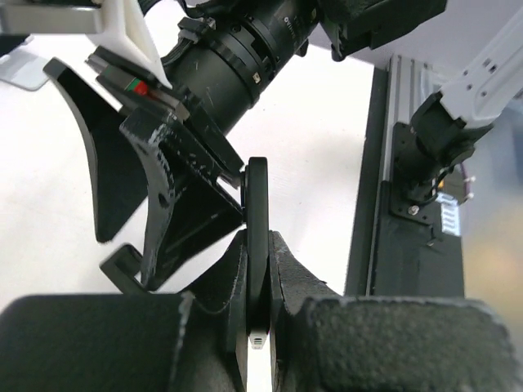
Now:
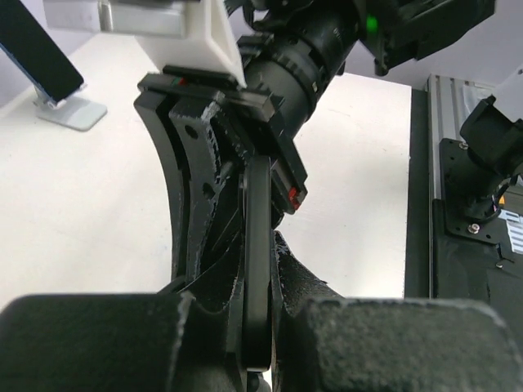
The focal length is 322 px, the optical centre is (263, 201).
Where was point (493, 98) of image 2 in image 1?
[440, 94]
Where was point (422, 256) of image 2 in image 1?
[367, 234]
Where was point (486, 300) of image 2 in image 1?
[416, 274]
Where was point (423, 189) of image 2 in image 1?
[374, 170]
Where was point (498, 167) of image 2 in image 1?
[439, 157]
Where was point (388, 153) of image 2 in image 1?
[346, 133]
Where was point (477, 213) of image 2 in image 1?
[418, 196]
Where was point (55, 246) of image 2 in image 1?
[5, 216]
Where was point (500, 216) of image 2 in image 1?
[437, 200]
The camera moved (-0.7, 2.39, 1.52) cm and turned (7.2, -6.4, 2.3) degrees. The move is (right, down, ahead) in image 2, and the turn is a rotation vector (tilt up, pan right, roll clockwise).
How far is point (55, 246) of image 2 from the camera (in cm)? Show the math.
Same point in image 1: (5, 216)
Lens distortion: small
Corrected for the turn = (5, 216) rotated by (-7.2, 6.4, -2.3) degrees = (58, 263)
Disparity in y = 263 - 246 = 17 px
Pixels from centre = 263 - 201 = 62 px
Depth = (focal length × move down - pixels from centre × move ahead) / disparity = (322 × 2.39 - 62 × 1.52) / 17 = (769.58 - 94.24) / 17 = 675.34 / 17 = 39.7 cm
